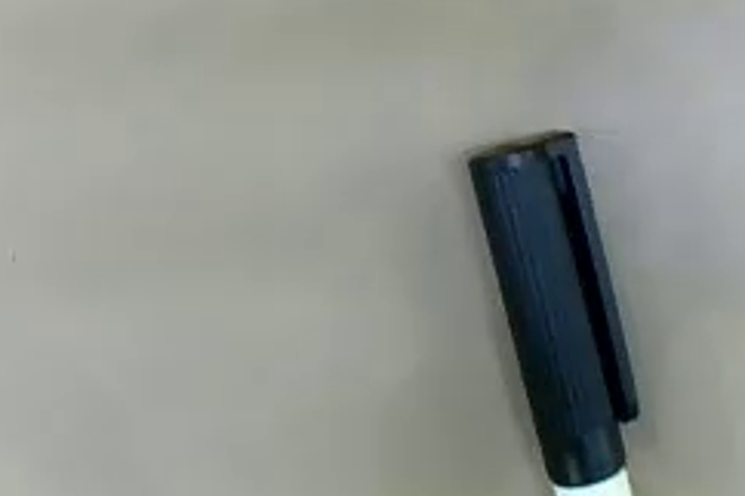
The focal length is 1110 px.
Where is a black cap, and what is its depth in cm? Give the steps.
Position in the image: (537, 204)
Edges: (520, 143), (604, 478)
Size in pixels = √((604 − 520)² + (478 − 143)²) = 345 px
Actual size ≈ 5.2 cm
Depth = focal length × actual size ÷ size in pixels = 1110 × 5.2 ÷ 345 = 16.7 cm
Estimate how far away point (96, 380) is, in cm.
17.5
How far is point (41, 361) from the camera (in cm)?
17.4
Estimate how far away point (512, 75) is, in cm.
16.3
